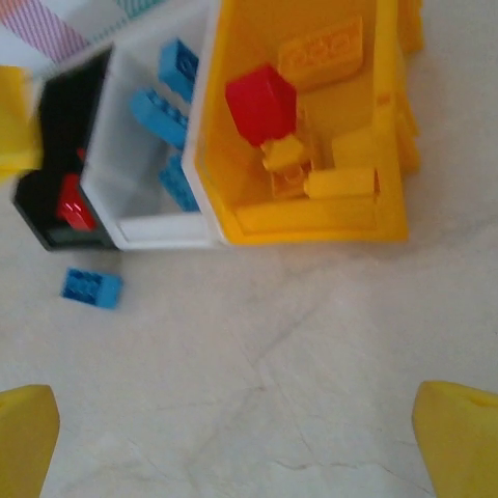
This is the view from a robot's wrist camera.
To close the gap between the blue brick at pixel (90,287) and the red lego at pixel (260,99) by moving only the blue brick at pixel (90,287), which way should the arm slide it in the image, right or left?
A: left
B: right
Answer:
B
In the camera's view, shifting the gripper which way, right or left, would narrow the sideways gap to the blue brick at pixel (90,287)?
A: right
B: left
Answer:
B
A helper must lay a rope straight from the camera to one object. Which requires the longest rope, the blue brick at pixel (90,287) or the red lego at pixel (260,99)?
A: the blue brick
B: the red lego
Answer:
A
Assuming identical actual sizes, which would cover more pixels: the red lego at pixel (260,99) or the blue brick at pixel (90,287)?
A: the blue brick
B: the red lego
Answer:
B
